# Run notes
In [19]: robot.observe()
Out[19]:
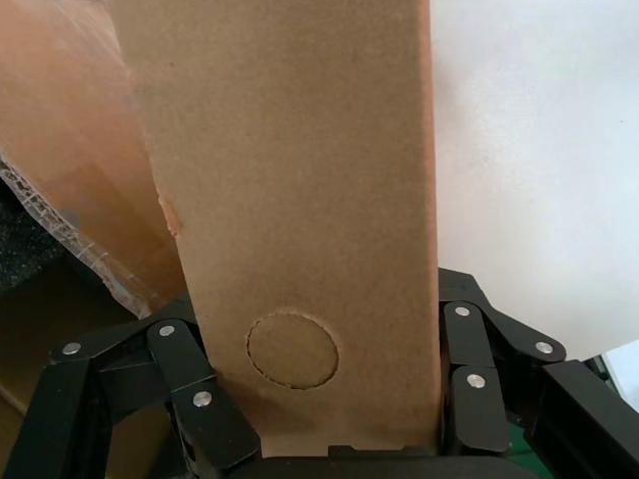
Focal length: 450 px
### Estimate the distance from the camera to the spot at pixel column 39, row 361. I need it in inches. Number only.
16

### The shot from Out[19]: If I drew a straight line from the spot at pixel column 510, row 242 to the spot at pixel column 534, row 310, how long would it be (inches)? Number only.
3

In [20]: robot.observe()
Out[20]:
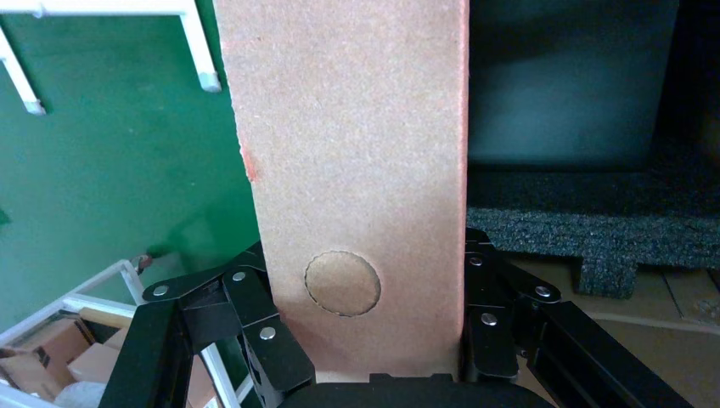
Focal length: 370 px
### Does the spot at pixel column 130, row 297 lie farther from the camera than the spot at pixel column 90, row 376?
Yep

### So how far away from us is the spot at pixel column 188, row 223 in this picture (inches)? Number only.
45

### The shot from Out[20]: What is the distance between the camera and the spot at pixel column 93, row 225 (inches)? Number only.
53

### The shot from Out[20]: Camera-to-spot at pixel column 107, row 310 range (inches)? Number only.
40

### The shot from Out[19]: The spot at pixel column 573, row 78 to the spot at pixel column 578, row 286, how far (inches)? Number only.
7

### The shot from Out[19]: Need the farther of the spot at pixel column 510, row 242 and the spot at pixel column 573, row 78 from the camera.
spot at pixel column 510, row 242

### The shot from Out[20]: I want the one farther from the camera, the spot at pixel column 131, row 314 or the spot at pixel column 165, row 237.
spot at pixel column 165, row 237

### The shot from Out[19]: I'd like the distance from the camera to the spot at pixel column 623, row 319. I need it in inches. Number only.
15

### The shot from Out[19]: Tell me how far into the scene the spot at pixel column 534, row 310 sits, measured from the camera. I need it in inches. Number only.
15

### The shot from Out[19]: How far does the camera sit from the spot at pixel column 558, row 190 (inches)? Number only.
13

